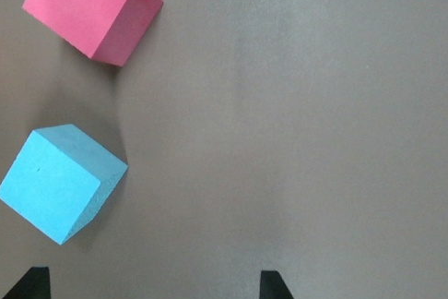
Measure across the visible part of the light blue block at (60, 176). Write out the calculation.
Real size ≈ 7.9 cm
Opposite edges: (28, 220), (90, 137)
Size in the image = √((90 - 28)² + (220 - 137)²) = 104 px
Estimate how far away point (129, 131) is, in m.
0.294
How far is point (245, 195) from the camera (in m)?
0.284
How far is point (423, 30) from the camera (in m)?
0.245
